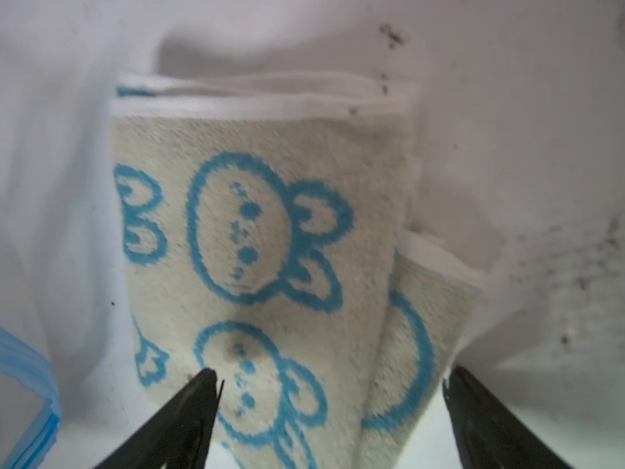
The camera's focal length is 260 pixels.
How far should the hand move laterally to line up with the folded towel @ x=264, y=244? left: 2.5cm
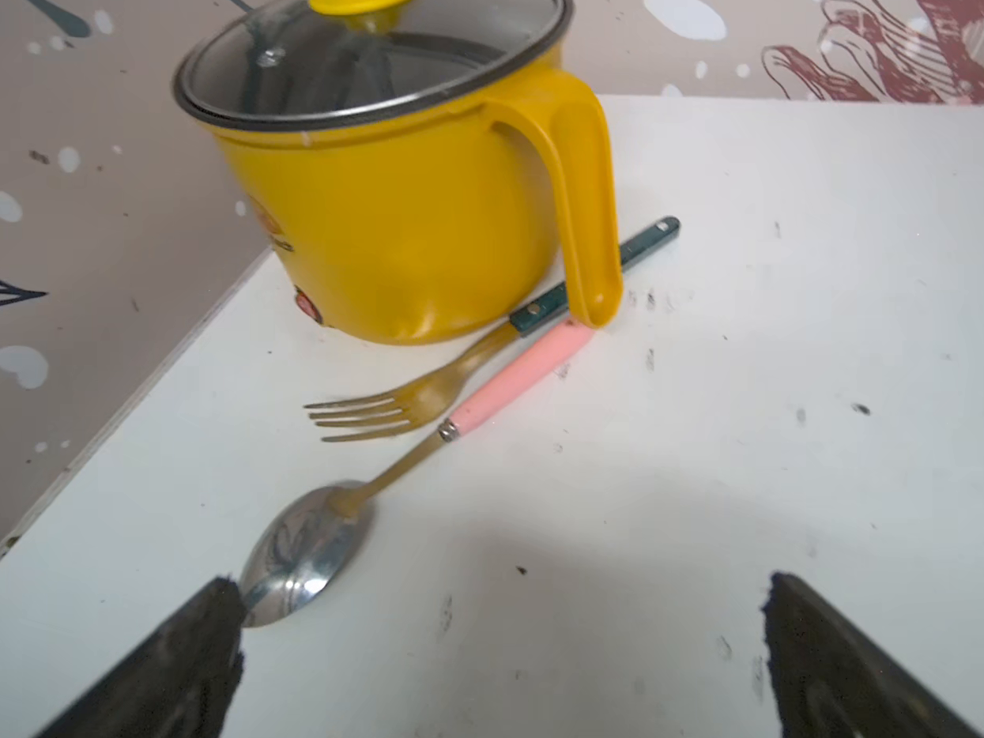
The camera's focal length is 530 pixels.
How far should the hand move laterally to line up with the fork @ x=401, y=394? left: 4.6cm
